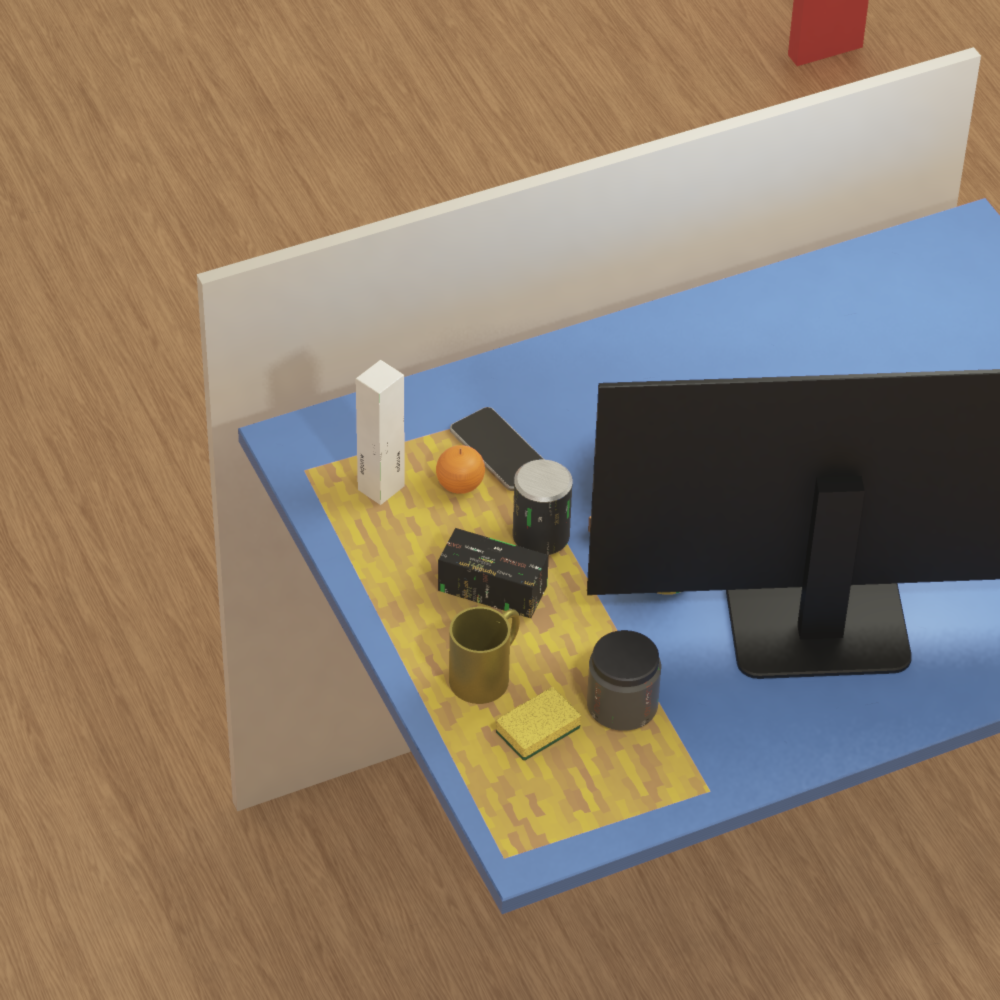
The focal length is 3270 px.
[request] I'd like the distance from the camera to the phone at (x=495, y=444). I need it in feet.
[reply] 14.2 feet
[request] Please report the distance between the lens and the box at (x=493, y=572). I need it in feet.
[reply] 13.5 feet
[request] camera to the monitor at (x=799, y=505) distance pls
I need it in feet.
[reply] 13.0 feet
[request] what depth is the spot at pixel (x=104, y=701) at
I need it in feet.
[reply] 17.1 feet
